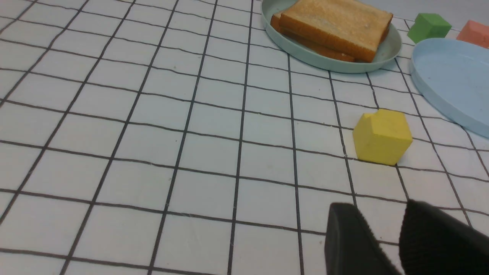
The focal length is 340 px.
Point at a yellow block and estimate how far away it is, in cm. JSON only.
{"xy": [382, 138], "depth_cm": 28.9}
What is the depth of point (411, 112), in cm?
37.8
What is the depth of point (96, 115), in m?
0.287
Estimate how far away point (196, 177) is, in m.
0.263
